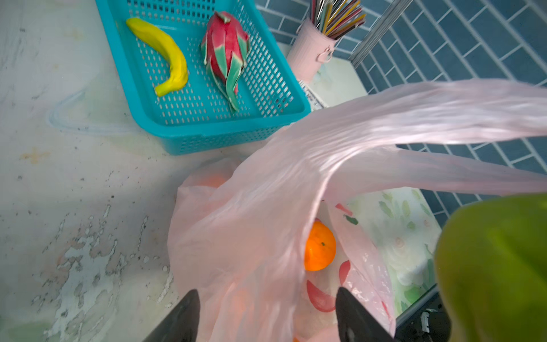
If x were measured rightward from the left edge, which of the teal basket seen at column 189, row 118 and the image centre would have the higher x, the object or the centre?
the centre
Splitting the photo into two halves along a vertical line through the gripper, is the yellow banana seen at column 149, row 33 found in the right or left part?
left
